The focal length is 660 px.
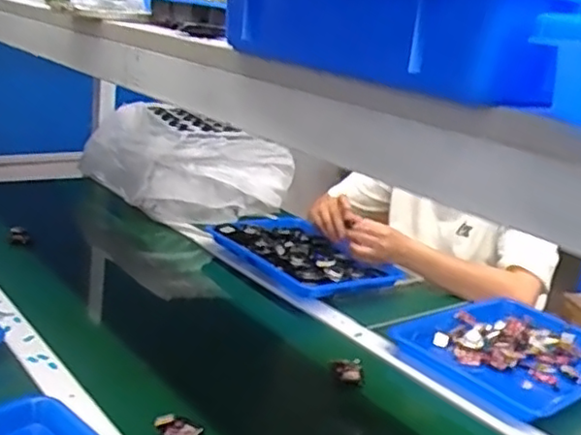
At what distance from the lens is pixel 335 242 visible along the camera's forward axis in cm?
119.1

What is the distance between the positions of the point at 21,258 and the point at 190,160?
1.230ft

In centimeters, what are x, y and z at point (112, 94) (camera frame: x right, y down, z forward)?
(-39.8, -27.6, 146.4)

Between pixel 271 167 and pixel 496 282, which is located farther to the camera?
pixel 271 167

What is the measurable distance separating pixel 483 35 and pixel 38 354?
68.7cm

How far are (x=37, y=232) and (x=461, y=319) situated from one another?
0.74 m

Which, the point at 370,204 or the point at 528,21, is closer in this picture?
the point at 528,21

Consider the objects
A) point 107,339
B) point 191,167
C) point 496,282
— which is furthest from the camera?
point 107,339

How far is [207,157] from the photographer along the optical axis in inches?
52.38

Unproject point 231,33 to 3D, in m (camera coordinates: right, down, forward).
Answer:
(-0.039, -0.122, 0.437)

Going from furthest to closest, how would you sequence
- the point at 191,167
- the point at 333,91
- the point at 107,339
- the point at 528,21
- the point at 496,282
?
the point at 107,339
the point at 191,167
the point at 496,282
the point at 333,91
the point at 528,21

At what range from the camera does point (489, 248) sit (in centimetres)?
125.8

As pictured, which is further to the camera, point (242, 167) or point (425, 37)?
point (242, 167)

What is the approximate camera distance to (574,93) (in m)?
0.28

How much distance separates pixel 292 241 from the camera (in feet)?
3.86

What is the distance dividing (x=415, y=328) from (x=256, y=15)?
0.68m

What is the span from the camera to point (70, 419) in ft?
2.26

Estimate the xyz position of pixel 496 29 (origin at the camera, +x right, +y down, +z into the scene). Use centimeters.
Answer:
(9.2, -8.4, 29.8)

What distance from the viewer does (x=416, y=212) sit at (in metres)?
1.37

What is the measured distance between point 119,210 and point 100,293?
0.685 feet

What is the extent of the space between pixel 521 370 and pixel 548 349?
84 millimetres

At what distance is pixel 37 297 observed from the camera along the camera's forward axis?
1.28 metres

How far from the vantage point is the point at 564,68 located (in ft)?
0.94
